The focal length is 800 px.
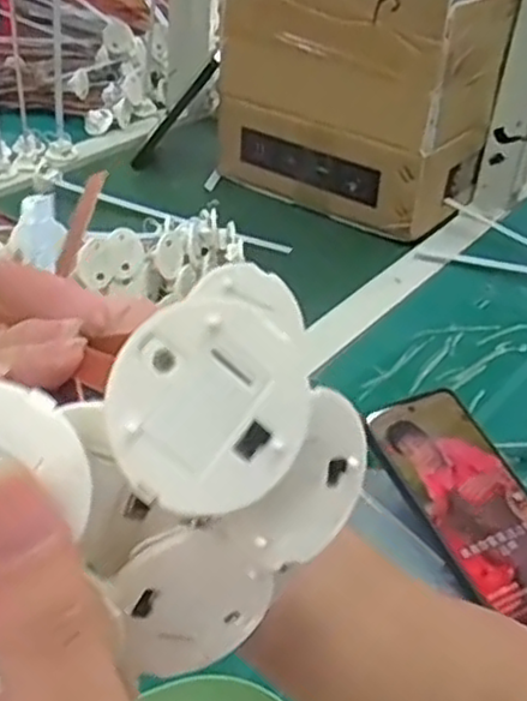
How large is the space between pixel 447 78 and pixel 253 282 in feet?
2.07

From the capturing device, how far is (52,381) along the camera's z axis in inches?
8.70

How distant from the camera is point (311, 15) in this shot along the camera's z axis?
800 millimetres

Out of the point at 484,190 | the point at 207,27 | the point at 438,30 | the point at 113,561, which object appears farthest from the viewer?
the point at 207,27

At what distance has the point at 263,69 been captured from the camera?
85.8 cm

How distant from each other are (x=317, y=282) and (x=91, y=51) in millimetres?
596

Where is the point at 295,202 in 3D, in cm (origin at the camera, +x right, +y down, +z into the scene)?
(3.6, -16.9, 92.2)

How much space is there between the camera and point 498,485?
515 millimetres

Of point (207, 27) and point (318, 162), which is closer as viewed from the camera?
point (318, 162)

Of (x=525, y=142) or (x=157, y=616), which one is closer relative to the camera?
(x=157, y=616)

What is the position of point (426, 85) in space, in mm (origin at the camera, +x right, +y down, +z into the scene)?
(151, -246, 763)

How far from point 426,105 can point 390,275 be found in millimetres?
162

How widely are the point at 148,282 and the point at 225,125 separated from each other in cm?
33.2

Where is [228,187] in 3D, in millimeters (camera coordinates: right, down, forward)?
(-42, -193, 954)

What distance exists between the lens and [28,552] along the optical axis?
0.414ft

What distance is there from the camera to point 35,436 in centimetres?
13.7

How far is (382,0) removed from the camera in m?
0.75

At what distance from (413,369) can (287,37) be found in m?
0.39

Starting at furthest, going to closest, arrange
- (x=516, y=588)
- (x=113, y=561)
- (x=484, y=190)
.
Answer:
(x=484, y=190) > (x=516, y=588) > (x=113, y=561)

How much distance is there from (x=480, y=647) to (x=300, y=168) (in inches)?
26.25

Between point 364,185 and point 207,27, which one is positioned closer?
point 364,185

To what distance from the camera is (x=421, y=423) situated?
1.732ft

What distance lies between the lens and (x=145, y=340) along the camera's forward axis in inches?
5.47
